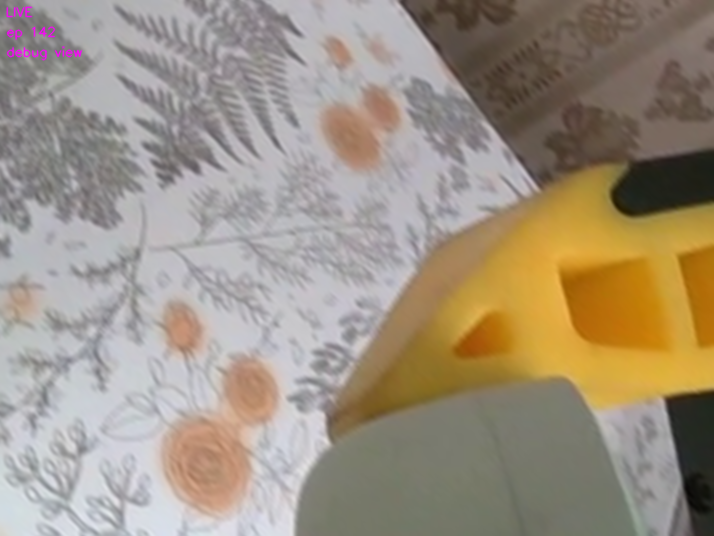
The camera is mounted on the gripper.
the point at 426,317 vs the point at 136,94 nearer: The point at 426,317.
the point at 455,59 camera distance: 0.727 m.
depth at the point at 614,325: 0.112 m.
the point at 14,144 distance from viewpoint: 0.407 m.
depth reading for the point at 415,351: 0.107 m.
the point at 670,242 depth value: 0.108 m.
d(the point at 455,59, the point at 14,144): 0.389 m.
